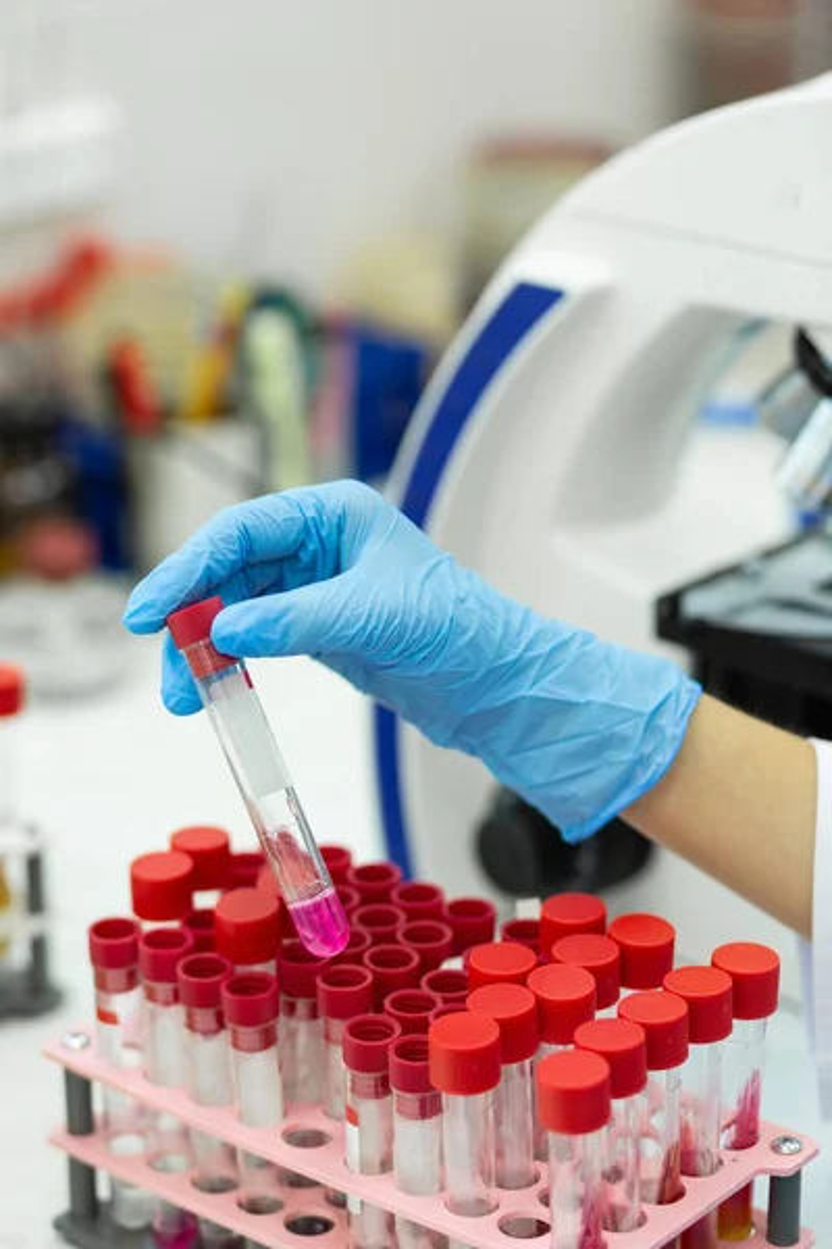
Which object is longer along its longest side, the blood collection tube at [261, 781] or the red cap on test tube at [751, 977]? The blood collection tube.
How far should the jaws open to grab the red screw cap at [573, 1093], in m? 0.02 meters.
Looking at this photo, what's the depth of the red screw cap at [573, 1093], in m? 0.82 meters.
